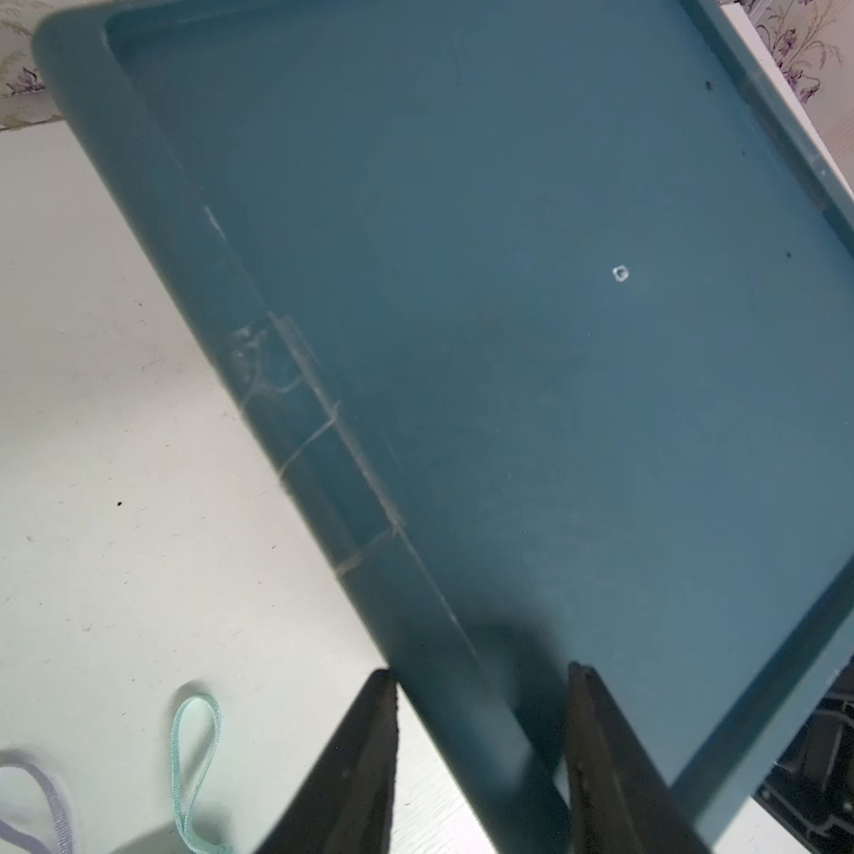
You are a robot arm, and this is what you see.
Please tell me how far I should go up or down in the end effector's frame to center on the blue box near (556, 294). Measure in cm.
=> up: 6.0 cm
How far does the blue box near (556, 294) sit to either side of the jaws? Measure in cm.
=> right: 1.7 cm
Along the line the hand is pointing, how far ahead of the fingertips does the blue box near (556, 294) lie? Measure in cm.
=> ~6.0 cm
